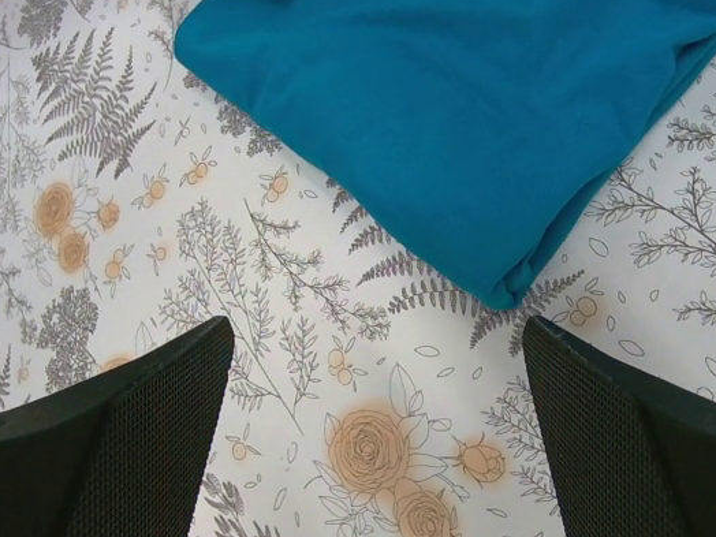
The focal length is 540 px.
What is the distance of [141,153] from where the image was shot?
0.363 metres

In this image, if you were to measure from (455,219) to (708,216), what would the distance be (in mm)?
106

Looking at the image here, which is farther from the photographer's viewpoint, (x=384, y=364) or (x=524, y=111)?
(x=384, y=364)

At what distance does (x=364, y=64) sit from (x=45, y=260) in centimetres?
27.5

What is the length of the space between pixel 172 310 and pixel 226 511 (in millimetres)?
119

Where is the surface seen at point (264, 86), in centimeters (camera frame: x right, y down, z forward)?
(-5.0, -9.7, 28.7)

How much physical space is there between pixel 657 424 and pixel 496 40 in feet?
0.702

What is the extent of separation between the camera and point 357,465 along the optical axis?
0.266 meters

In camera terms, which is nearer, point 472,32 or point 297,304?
point 472,32

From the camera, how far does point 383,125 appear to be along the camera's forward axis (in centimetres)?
24.8

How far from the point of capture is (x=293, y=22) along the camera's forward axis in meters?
0.292

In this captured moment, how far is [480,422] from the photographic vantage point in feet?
0.799

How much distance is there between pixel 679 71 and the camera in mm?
213

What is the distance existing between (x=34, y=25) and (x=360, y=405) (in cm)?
41.0

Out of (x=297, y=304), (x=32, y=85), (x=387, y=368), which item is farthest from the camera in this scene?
(x=32, y=85)

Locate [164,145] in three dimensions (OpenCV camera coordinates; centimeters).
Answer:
(-12.7, -8.1, 35.5)

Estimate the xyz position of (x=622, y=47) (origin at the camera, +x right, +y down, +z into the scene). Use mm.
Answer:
(110, -92, 216)

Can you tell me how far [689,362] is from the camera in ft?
0.693

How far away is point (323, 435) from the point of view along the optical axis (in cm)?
27.7

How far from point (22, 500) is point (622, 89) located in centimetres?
23.5

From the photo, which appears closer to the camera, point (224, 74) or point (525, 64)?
point (525, 64)

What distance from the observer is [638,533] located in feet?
0.271

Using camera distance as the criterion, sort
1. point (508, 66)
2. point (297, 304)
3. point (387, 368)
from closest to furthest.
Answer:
1. point (508, 66)
2. point (387, 368)
3. point (297, 304)
